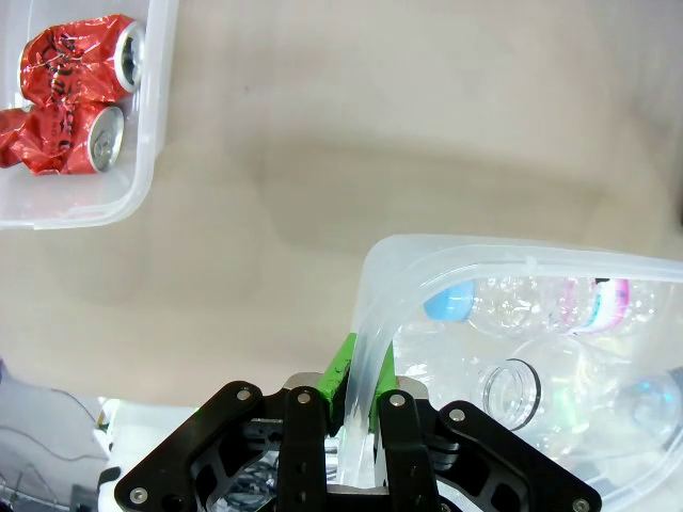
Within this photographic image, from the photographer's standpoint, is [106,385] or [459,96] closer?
[459,96]

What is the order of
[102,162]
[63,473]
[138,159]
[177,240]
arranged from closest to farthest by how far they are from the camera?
1. [102,162]
2. [138,159]
3. [177,240]
4. [63,473]

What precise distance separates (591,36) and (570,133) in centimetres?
10.4

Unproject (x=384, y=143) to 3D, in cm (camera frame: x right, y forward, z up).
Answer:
(3.5, 30.0, 9.5)

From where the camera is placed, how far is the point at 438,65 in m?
0.28

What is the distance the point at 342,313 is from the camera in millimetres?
366

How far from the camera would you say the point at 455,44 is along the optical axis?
268 millimetres

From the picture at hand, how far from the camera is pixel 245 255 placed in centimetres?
32.8

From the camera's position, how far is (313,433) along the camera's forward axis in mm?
92

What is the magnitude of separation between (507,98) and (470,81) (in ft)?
0.13

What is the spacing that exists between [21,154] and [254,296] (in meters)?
0.24

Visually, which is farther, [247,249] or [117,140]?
[247,249]

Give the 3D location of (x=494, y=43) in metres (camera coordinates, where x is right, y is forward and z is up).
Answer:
(0.128, 0.270, 0.182)

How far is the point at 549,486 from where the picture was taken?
7.1 cm

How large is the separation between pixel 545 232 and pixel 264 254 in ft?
0.91

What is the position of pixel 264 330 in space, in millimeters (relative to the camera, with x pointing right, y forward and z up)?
(-74, 364, -66)

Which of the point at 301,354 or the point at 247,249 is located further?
the point at 301,354

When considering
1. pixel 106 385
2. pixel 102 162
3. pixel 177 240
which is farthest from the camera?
pixel 106 385

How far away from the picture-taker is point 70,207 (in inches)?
11.21

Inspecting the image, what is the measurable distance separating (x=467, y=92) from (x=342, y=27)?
11.5cm

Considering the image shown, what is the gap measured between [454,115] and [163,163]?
24.0 centimetres

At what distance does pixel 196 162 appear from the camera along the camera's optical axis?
288mm

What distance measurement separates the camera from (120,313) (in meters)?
0.34
